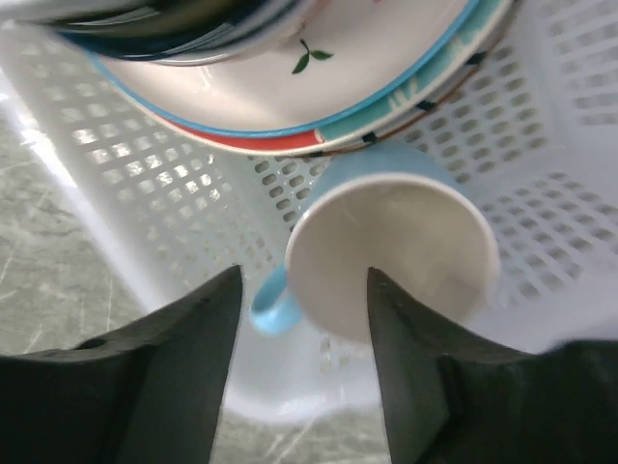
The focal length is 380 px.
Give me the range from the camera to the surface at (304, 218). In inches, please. 5.6 in
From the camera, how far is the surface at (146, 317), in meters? 0.095 m
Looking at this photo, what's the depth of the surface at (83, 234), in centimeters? 28.8 cm
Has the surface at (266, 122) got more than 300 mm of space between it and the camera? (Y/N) N
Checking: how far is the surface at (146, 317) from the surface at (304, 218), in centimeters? 6.7 cm
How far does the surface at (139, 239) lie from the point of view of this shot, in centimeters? 17.2 cm
